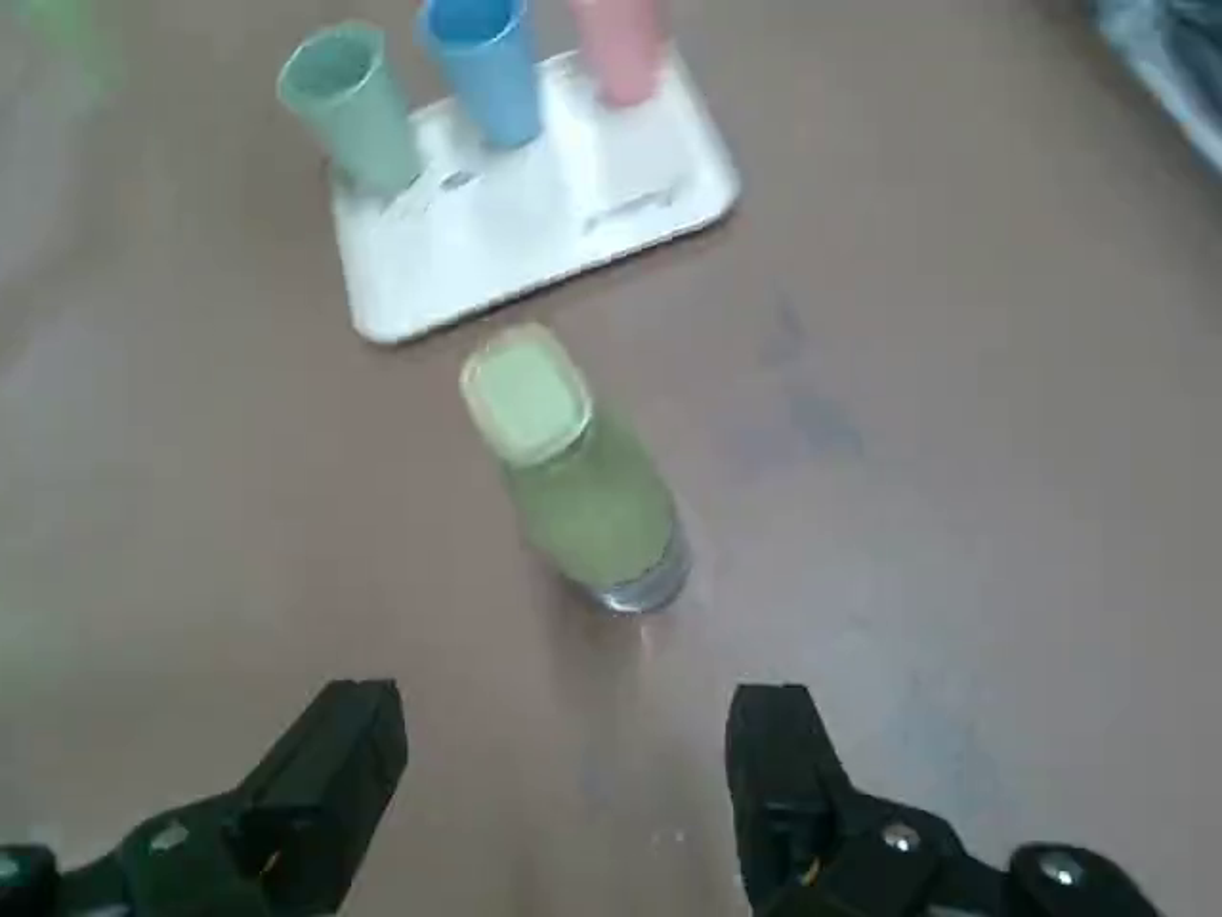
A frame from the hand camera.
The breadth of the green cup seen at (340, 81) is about 7.3 cm.
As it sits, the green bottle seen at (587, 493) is 23.0 cm tall.
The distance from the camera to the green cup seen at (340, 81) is 57.4 cm.
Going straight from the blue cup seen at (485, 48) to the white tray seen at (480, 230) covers 12.9 cm.
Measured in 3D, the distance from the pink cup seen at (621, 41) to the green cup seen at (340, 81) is 22.3 cm.
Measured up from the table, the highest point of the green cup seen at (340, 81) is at 10.7 cm.
